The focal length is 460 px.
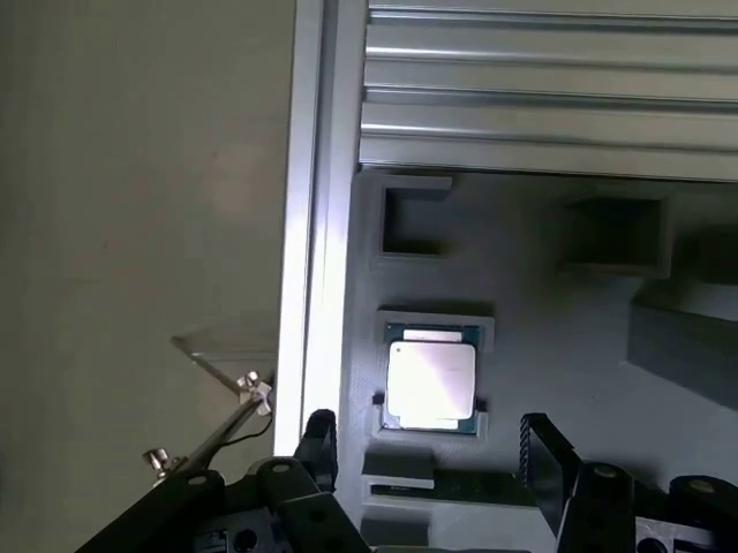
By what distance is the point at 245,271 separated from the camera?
1.019 metres

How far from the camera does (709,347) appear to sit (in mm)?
161

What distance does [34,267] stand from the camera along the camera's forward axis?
1.050 m

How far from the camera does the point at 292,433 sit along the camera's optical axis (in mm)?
243

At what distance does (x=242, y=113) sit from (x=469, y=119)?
898 millimetres

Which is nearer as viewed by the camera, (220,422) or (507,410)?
(507,410)

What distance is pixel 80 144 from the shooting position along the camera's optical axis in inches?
40.64

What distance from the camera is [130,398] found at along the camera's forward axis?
104.7cm

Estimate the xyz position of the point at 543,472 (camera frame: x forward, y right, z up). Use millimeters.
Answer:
(116, 45, -49)

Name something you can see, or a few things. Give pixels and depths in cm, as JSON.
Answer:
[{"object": "counter", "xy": [542, 104], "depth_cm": 22.7}, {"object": "cpu", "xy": [431, 380], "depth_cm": 21.6}, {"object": "grey holder", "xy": [487, 331], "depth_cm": 21.8}]

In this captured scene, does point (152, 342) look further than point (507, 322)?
Yes

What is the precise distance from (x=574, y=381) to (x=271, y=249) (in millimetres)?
859

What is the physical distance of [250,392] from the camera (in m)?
0.717

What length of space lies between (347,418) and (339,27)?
0.202 meters

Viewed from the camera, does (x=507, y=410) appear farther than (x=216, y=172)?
No

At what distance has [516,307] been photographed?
226mm

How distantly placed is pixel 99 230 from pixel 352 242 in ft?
3.321

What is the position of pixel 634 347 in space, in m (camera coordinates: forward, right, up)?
(0.216, 0.127, -0.032)
